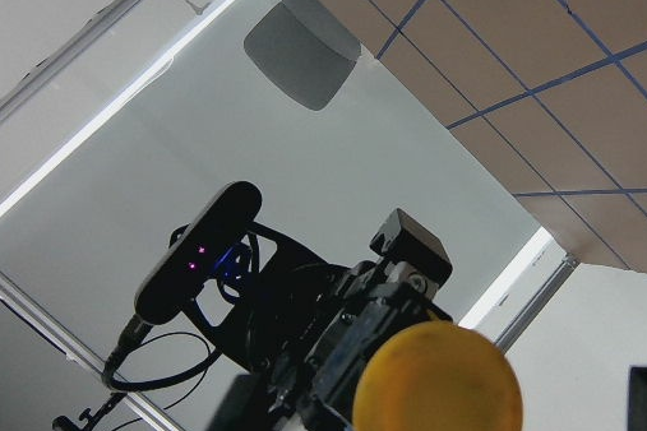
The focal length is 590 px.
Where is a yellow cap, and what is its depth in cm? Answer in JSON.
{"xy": [439, 403], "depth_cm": 18.4}
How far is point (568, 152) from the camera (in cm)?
107.5
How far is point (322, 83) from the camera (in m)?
2.289
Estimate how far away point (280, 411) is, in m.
0.285
